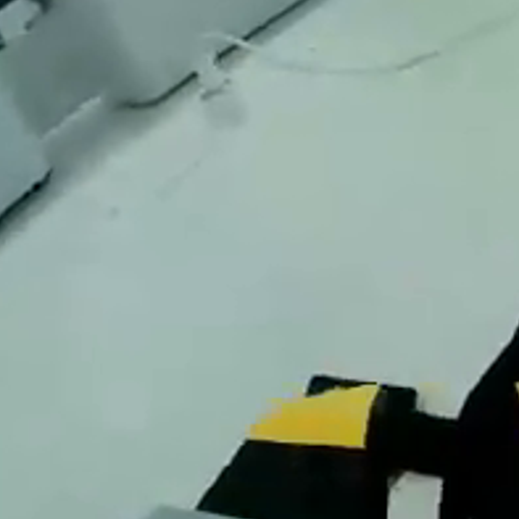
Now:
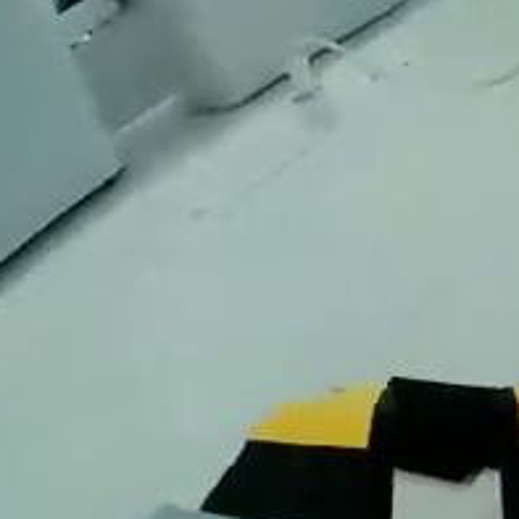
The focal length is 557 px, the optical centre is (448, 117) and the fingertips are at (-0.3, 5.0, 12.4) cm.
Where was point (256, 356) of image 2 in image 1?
[172, 358]
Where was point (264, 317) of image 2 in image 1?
[175, 319]
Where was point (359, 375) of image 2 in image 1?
[285, 373]
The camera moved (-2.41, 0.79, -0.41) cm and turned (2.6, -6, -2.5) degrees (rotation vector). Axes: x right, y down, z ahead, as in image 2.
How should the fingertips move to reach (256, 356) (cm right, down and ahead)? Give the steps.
Match in image 1: (172, 358)
Lens distortion: too large to triangulate
Depth ~ 22.6 cm
Right of the camera ~ -8.7 cm
Down from the camera ~ 10.9 cm
From the fingertips = (right, down, depth) - fingertips = (-8.7, 10.9, 22.6) - (-0.3, 5.0, 12.4) = (-8.4, 5.9, 10.2) cm
If I closed now, would that point be between the fingertips? no
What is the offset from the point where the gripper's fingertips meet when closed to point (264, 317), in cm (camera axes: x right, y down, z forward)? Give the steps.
Match in image 1: (175, 319)
Lens distortion: too large to triangulate
Depth ~ 25.3 cm
Right of the camera ~ -9.1 cm
Down from the camera ~ 9.9 cm
From the fingertips = (right, down, depth) - fingertips = (-9.1, 9.9, 25.3) - (-0.3, 5.0, 12.4) = (-8.8, 4.9, 12.9) cm
If I closed now, would that point be between the fingertips? no
